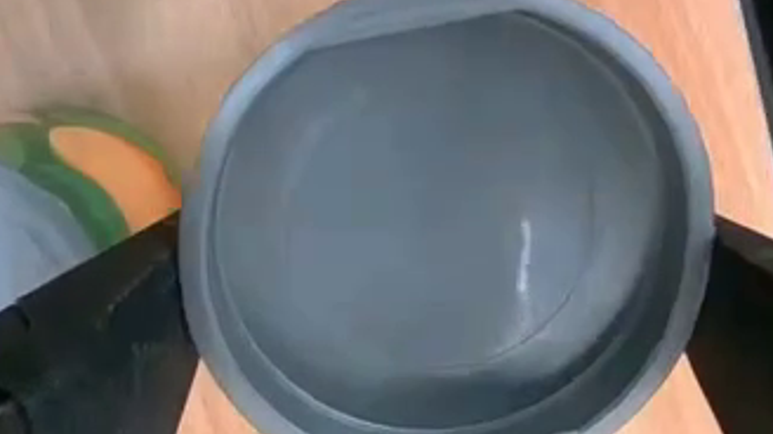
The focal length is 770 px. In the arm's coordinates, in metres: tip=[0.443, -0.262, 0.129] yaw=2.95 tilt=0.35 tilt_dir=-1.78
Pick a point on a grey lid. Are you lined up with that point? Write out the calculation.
Grey lid: at (448, 213)
Where the gripper would land: (463, 254)
Offset right in the image ≈ -0.003 m
Offset up in the image ≈ 0.008 m
Image right, in the arm's axes = (cos(yaw), sin(yaw)) = (cos(2.95), sin(2.95)) = (-0.982, 0.190)
Image up, in the arm's axes = (-sin(yaw), cos(yaw)) = (-0.190, -0.982)
Move = offset right · image right + offset up · image up = -0.003 · (-0.982, 0.190) + 0.008 · (-0.190, -0.982) = (0.001, -0.008) m
Goal = tip + move = (0.443, -0.262) + (0.001, -0.008) = (0.444, -0.270) m
Distance to move = √(0.001² + (-0.008)²) = 0.008 m
Lined up (within 0.02 m)? 0.008 < 0.02, so yes
